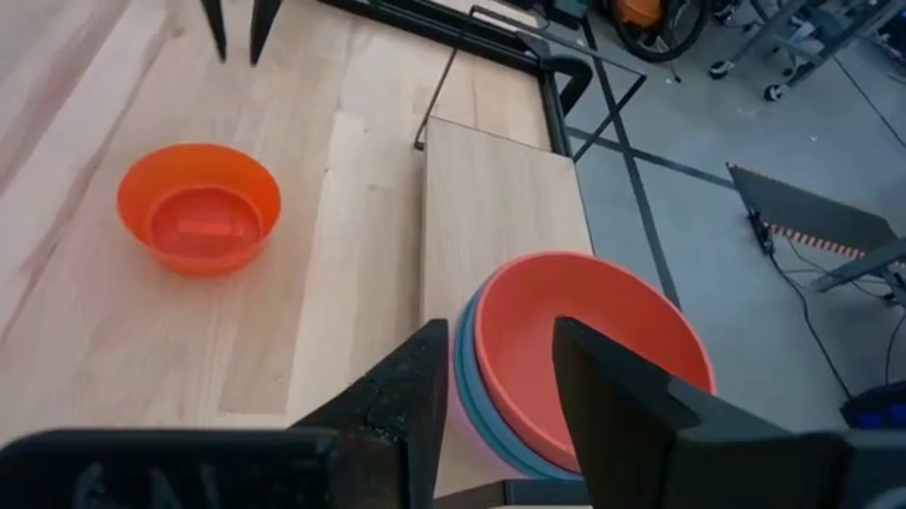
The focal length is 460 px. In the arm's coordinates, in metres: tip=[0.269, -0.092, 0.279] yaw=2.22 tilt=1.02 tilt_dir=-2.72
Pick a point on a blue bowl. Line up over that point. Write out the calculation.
Blue bowl: at (496, 431)
Spot straight below the gripper: (325, 500)
Gap right in the image ≈ 0.068 m
Gap up in the image ≈ 0.019 m
Image right, in the arm's axes = (cos(yaw), sin(yaw)) = (cos(2.22), sin(2.22)) = (-0.605, 0.797)
Image up, in the arm's axes = (-sin(yaw), cos(yaw)) = (-0.797, -0.605)
Move = gap right × image right + gap up × image up = 0.068 × (-0.605, 0.797) + 0.019 × (-0.797, -0.605) = (-0.056, 0.043) m
Target = tip + move = (0.269, -0.092) + (-0.056, 0.043) = (0.213, -0.049) m
Length of the move = √((-0.056)² + 0.043²) = 0.071 m
Lined up before the move (within 0.02 m)? 0.071 ≥ 0.02, so no
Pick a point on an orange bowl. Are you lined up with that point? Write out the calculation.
Orange bowl: at (200, 192)
Spot straight below the gripper: (325, 500)
Gap right in the image ≈ -0.156 m
Gap up in the image ≈ 0.240 m
Image right, in the arm's axes = (cos(yaw), sin(yaw)) = (cos(2.22), sin(2.22)) = (-0.605, 0.797)
Image up, in the arm's axes = (-sin(yaw), cos(yaw)) = (-0.797, -0.605)
Move = gap right × image right + gap up × image up = -0.156 × (-0.605, 0.797) + 0.240 × (-0.797, -0.605) = (-0.097, -0.270) m
Target = tip + move = (0.269, -0.092) + (-0.097, -0.270) = (0.172, -0.362) m
Length of the move = √((-0.097)² + (-0.270)²) = 0.287 m
Lined up (within 0.02 m)? 0.287 ≥ 0.02, so no
